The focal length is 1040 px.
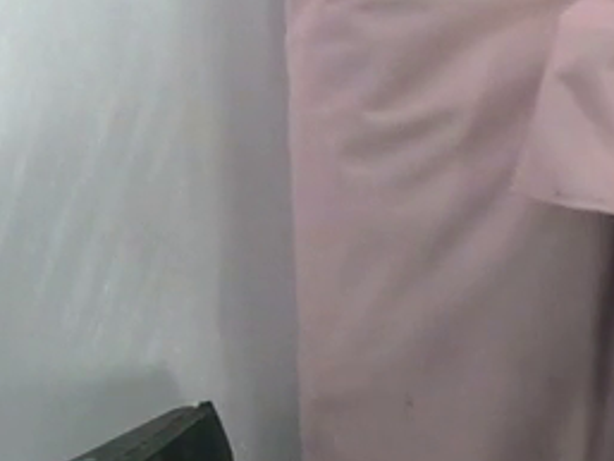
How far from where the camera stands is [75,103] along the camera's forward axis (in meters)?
0.160

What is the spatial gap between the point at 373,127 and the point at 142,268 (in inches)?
1.81

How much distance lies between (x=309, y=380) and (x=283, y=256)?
30mm

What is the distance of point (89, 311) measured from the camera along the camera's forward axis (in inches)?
6.36

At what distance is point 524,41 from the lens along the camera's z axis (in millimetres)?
131

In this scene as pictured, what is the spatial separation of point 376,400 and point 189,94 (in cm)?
5.5

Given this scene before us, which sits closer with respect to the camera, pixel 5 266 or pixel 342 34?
pixel 342 34

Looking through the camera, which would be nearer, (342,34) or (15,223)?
(342,34)

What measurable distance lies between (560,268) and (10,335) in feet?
0.259

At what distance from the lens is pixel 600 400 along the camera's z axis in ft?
0.428

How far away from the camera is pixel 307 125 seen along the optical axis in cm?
14.1

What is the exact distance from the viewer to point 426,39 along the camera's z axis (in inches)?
5.28

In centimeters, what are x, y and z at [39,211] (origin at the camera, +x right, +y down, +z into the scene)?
(-3.6, -0.2, 15.9)

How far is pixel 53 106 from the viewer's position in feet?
0.523

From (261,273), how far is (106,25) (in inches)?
1.65

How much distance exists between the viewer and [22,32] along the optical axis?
15.8 centimetres

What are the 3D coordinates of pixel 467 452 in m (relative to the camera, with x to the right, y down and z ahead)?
(0.021, 0.030, 0.136)

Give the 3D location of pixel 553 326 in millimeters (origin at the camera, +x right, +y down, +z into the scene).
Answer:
(32, 12, 131)

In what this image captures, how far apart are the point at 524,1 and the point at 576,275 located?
0.116ft

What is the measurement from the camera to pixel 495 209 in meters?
0.132
